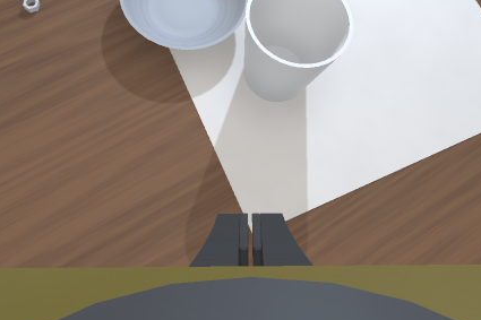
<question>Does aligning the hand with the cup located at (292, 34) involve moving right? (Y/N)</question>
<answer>Y</answer>
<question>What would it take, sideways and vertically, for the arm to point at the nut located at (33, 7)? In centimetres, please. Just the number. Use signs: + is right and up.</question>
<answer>-19.9, 5.3</answer>
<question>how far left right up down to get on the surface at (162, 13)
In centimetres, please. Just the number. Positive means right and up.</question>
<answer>-8.2, 4.7</answer>
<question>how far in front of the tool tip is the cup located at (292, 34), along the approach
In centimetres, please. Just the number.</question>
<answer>37.2</answer>
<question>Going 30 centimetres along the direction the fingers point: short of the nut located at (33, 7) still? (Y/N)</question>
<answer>Y</answer>
